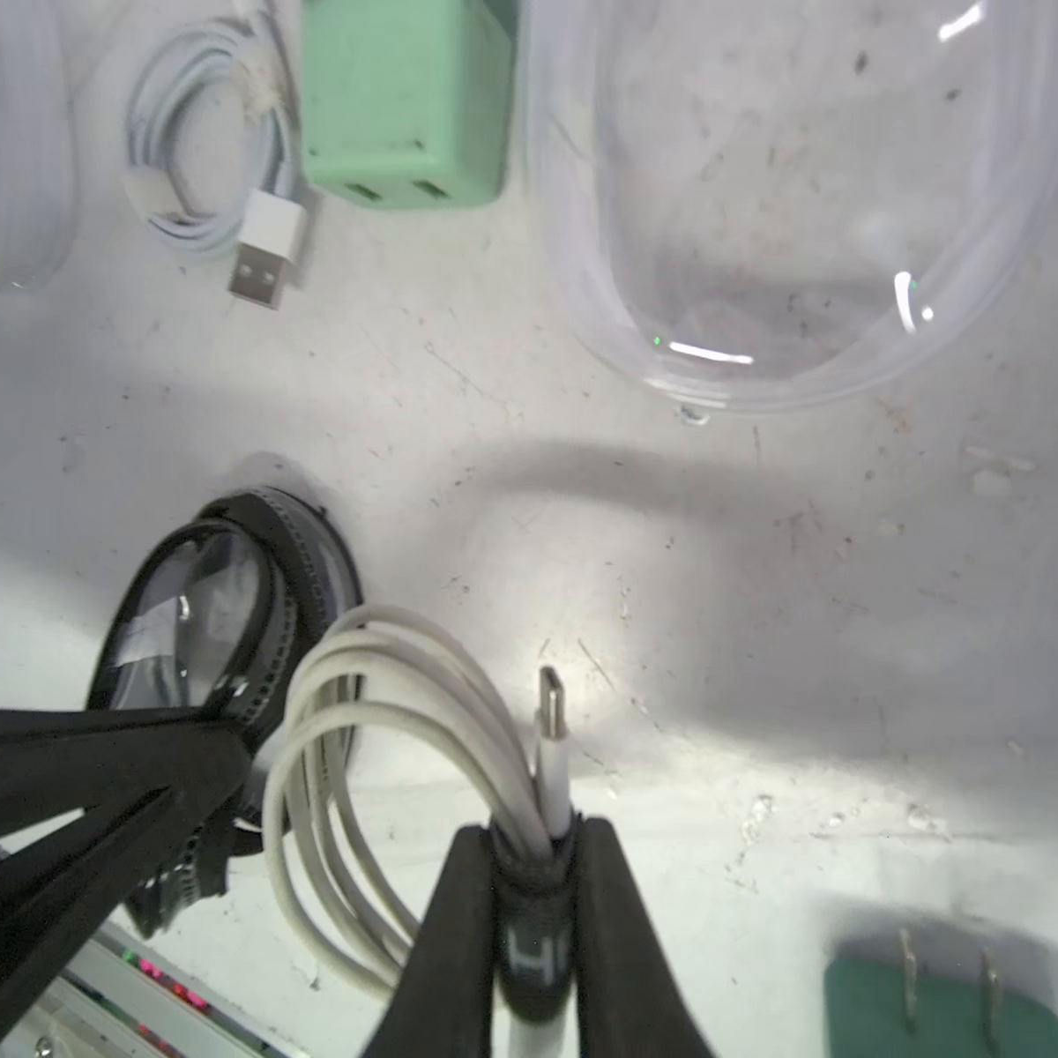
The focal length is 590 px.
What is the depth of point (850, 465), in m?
0.119
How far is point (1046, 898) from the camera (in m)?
0.114
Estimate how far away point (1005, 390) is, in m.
0.108
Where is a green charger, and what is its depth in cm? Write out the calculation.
Position in the image: (407, 63)
Edges: (301, 104), (510, 104)
Span in the image = 510 - 301 = 209 px
Real span ≈ 4.5 cm
Distance = focal length * real span / span in the image = 590 * 4.5 / 209 = 12.7 cm
